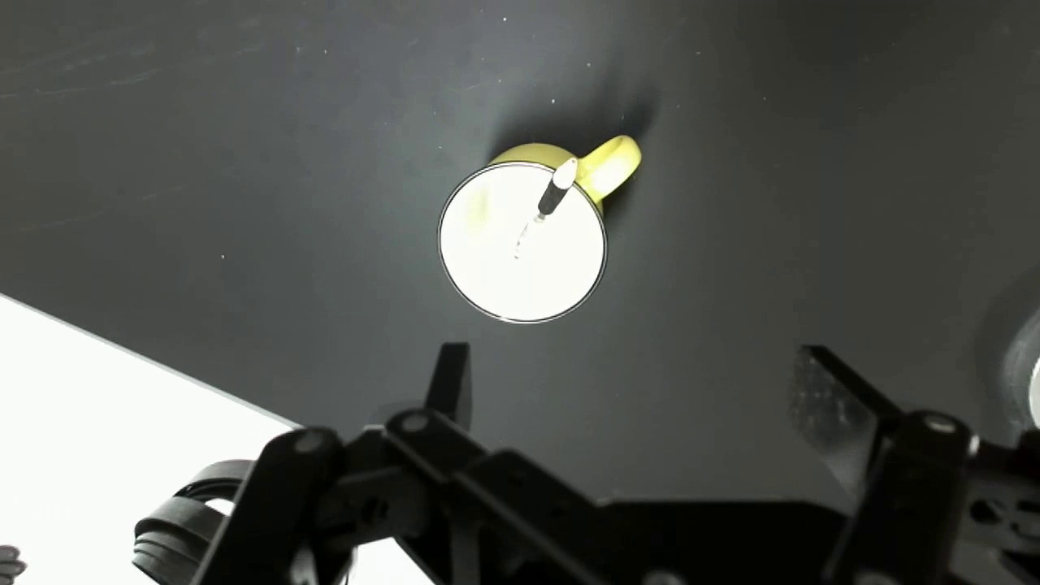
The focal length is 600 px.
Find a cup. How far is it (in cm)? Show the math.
Location: (525, 289)
Edge pixels: (453, 191), (606, 242)
Size in pixels = √((606 − 453)² + (242 − 191)²) = 161 px
Physical size ≈ 8.8 cm
Distance = focal length × physical size / size in pixels = 600 × 8.8 / 161 = 32.8 cm
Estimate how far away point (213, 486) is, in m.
0.575
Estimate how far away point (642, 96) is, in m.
0.374
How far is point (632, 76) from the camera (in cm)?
37.0
